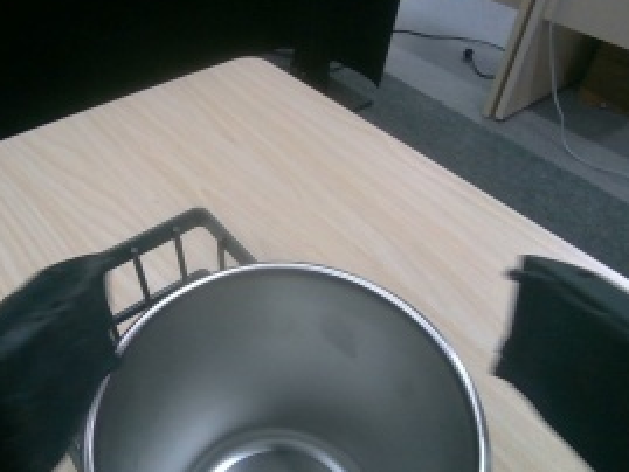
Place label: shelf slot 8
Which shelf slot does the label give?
The label gives shelf slot 8.
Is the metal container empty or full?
The metal container looks empty.
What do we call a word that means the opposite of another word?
It is called an antonym.
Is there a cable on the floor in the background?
Yes, there is.
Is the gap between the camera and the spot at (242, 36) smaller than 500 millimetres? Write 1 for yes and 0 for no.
0
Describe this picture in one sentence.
A shiny metal bowl-like container sits in front of a dark wire-style basket on a light wood table, with two dark gripper fingers at the sides.
